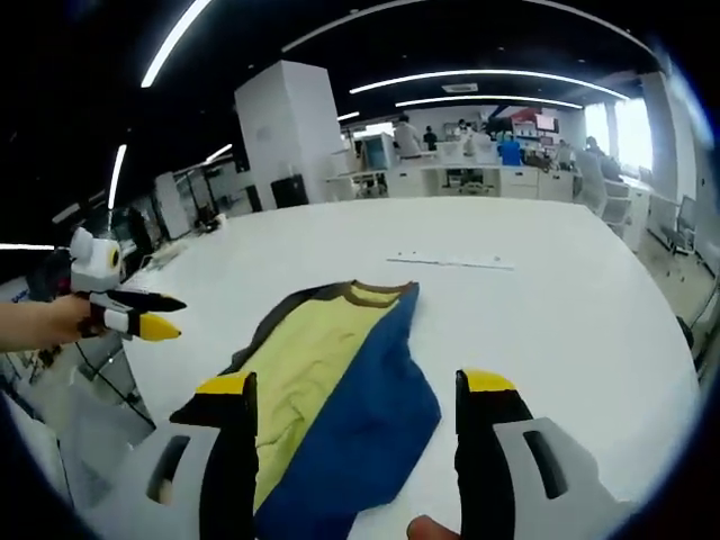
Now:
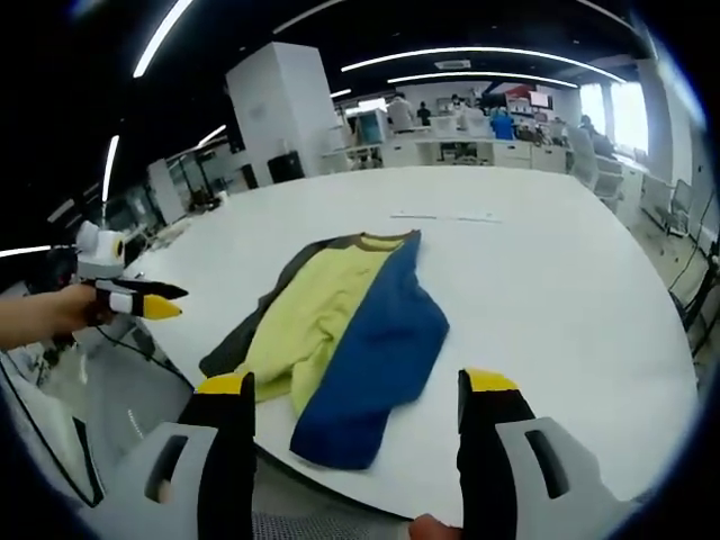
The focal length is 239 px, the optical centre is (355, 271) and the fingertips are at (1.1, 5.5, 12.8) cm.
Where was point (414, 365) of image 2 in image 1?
[394, 463]
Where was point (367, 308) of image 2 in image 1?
[349, 384]
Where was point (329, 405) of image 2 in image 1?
[292, 504]
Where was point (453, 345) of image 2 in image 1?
[443, 435]
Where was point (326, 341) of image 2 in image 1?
[296, 422]
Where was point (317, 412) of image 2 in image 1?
[277, 512]
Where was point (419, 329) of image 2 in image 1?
[404, 419]
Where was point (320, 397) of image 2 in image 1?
[281, 493]
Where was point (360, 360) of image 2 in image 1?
[335, 449]
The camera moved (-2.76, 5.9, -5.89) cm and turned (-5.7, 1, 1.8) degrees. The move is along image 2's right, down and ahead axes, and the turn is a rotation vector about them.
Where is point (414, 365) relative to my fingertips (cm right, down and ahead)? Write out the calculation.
Same point in image 1: (394, 463)
Lens distortion: too large to triangulate
Depth ≈ 24.9 cm
Right of the camera ≈ 6.7 cm
Down from the camera ≈ 10.6 cm
From the fingertips = (right, down, depth) - fingertips = (6.7, 10.6, 24.9) - (1.1, 5.5, 12.8) = (5.6, 5.1, 12.1) cm
If I closed now, would that point be between the fingertips? no
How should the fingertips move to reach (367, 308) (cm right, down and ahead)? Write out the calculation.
Same point in image 1: (349, 384)
Lens distortion: too large to triangulate
Depth ≈ 30.5 cm
Right of the camera = (x - centre x) * depth / focal length = (367 - 355) * 30.5 / 239 = 1.5 cm
Down from the camera = (y - centre y) * depth / focal length = (308 - 271) * 30.5 / 239 = 4.7 cm
From the fingertips = (right, down, depth) - fingertips = (1.5, 4.7, 30.5) - (1.1, 5.5, 12.8) = (0.4, -0.8, 17.7) cm
If I closed now, would that point be between the fingertips? no
